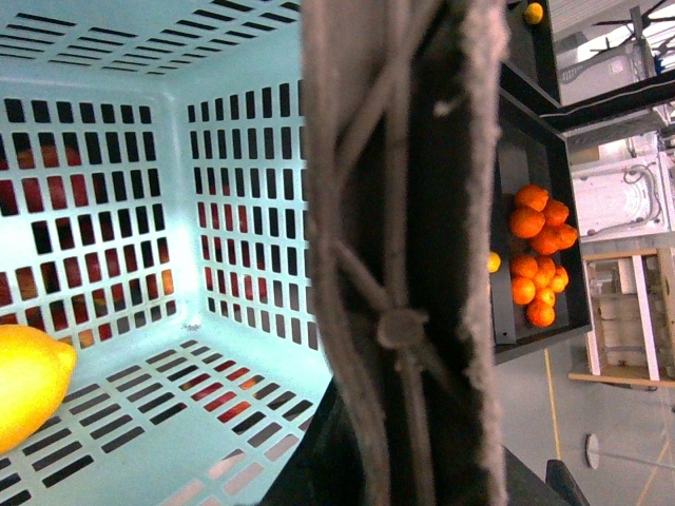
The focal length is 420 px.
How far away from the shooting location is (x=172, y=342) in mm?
325

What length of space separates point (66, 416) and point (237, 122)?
8.10 inches

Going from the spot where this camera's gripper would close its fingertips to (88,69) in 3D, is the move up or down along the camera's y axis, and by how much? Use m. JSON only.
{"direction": "up", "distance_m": 0.135}

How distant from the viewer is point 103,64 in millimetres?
246

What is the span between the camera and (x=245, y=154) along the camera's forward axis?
28.1 centimetres

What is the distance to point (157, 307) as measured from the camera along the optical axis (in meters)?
0.322

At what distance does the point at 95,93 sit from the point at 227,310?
0.177 metres

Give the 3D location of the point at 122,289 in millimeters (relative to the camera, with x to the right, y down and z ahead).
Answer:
(-154, 22, 300)

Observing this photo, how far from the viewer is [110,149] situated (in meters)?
0.279

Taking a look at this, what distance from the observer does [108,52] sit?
0.226 metres

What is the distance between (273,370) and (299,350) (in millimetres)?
23

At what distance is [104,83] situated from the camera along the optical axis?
26.8 centimetres

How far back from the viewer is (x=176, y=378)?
0.941 ft

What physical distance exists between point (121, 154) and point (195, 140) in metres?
0.052

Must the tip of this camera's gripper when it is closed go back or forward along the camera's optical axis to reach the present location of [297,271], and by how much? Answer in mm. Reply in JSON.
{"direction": "forward", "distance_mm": 182}

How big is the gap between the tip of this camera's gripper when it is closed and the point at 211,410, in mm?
194

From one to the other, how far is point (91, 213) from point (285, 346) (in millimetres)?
158

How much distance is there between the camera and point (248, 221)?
29.6cm

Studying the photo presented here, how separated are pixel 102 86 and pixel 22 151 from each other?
0.211 ft

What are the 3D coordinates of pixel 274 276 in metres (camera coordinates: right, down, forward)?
(-0.044, 0.012, 0.296)

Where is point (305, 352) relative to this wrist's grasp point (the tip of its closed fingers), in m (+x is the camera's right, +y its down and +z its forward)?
(-0.031, 0.044, 0.193)

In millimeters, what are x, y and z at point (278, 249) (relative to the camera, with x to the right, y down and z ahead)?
(-40, -7, 287)
